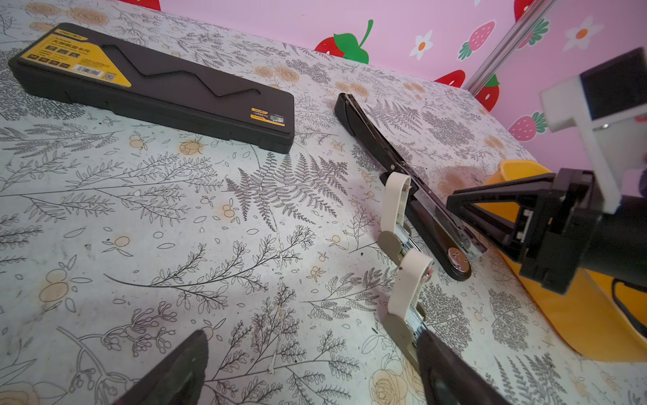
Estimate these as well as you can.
**Question:** Tell me the sideways offset of the yellow label @ 61,31 relative to the end effector.
**Answer:** 0.246 meters left

**Question:** find the forward offset of the black case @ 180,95 from the fingertips along the gripper's pointing direction
**Answer:** 0.199 meters

**Question:** sideways move needed to align with the black case?
**Answer:** 0.134 meters left

**Question:** Tell me how far into the scene the yellow label @ 61,31 sits, measured from the camera.
**Answer:** 0.223 meters

